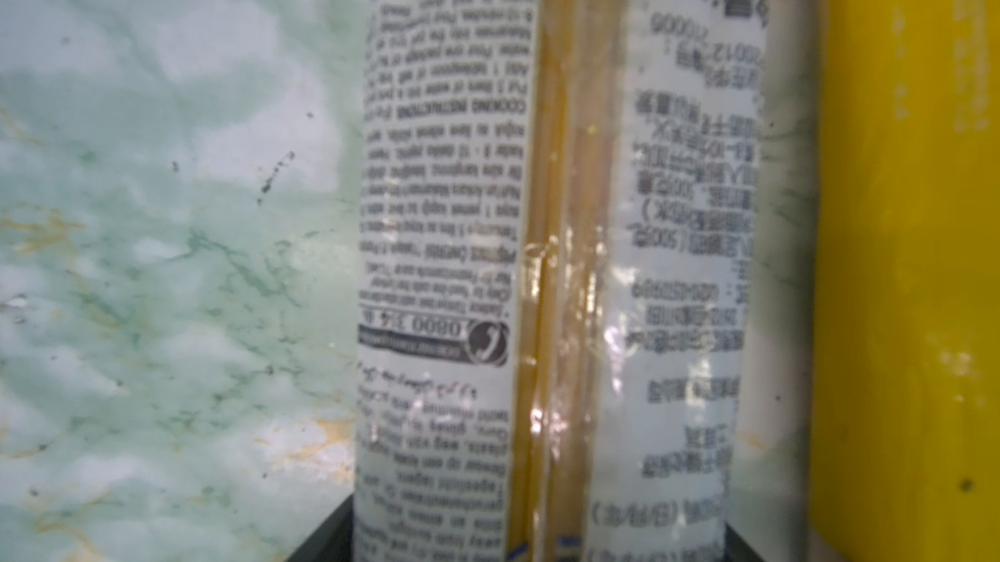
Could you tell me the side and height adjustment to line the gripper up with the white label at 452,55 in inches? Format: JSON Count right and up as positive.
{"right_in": -0.4, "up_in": 3.7}
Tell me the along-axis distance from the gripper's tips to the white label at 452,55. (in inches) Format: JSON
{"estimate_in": 0.3}
